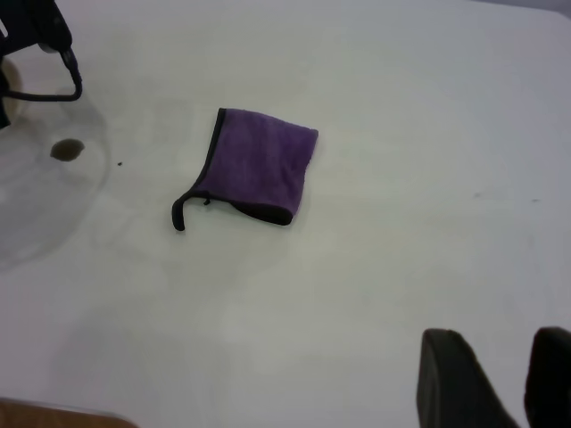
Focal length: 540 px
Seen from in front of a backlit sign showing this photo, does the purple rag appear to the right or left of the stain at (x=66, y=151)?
Right.
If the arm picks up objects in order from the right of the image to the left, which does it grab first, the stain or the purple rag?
The purple rag.
